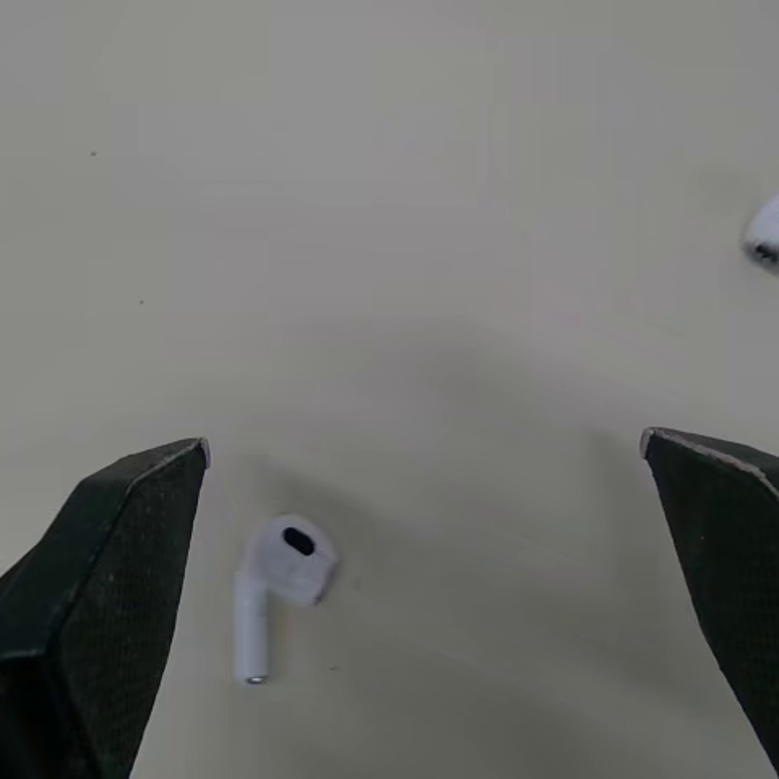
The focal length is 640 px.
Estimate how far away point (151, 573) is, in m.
0.08
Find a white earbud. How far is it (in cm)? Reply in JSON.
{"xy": [288, 563], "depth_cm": 11.7}
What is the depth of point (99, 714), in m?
0.06
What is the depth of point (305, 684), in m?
0.11
